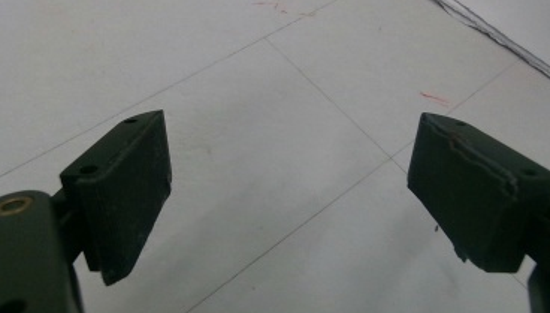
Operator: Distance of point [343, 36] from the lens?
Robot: 176 millimetres.
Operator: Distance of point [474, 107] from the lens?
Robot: 155 millimetres.
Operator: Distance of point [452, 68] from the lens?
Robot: 167 millimetres.
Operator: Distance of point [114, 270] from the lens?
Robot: 75 millimetres.
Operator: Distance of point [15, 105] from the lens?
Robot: 152 millimetres.
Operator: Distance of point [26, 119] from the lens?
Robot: 148 millimetres.
